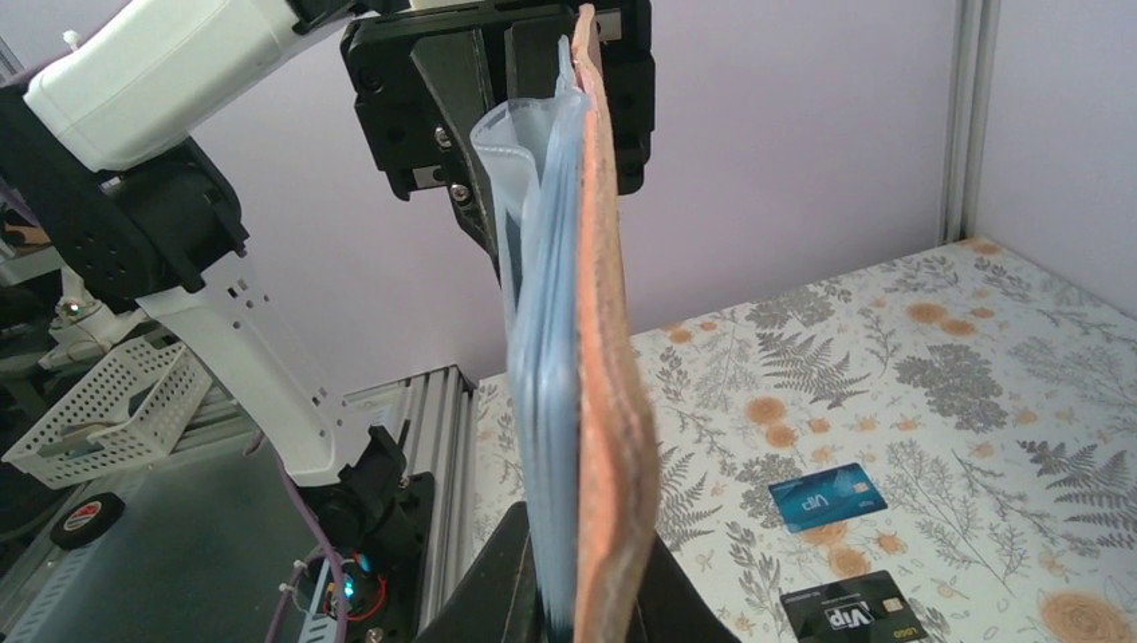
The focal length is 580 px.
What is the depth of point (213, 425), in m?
0.882
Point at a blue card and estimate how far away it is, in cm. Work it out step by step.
Position in the image: (826, 496)
Edges: (779, 509), (873, 484)
Apparent size = sqrt((873 - 779)**2 + (509 - 484)**2) = 97 px
Actual size ~ 8.4 cm
Depth = focal length * actual size / apparent size = 580 * 8.4 / 97 = 50.2 cm
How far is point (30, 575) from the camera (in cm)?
70.8
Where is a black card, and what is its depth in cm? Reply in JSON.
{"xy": [854, 610], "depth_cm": 42.4}
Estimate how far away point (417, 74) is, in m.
0.177
